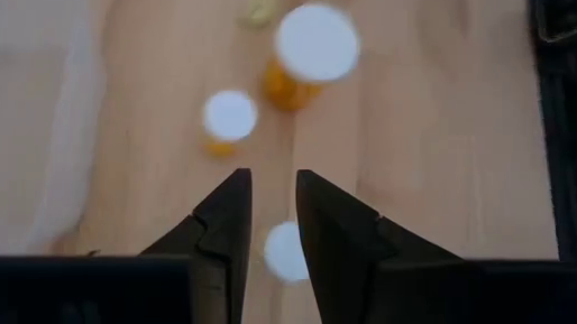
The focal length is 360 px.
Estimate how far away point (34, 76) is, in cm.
23.5
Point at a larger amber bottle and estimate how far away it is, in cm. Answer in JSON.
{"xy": [314, 46], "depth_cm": 20.0}
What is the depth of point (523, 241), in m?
0.269
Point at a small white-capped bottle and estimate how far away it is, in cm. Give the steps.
Location: (285, 250)
Opposite edges: (277, 226), (289, 282)
Size in the image = sqrt((289 - 277)^2 + (282 - 226)^2) = 57 px
Real size: about 3.4 cm
Distance = focal length * real size / size in the image = 360 * 3.4 / 57 = 21.5 cm
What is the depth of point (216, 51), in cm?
26.2
